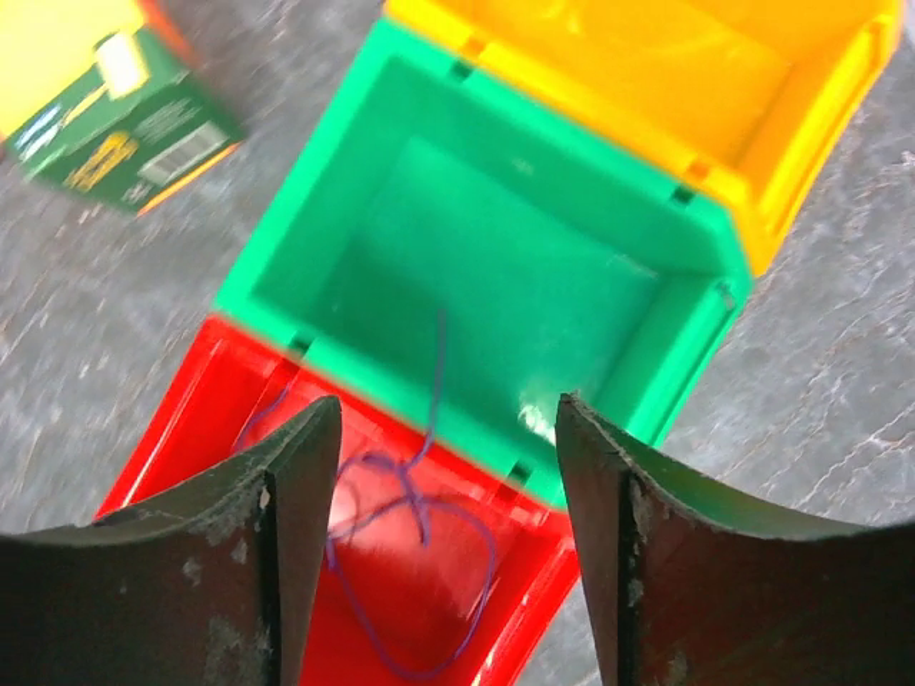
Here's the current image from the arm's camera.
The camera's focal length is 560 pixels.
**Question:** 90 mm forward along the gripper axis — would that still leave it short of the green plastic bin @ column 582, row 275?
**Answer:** yes

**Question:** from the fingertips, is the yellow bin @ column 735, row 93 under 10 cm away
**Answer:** no

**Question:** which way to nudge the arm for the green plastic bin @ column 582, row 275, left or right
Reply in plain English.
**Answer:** To center on the green plastic bin @ column 582, row 275, the arm must translate right.

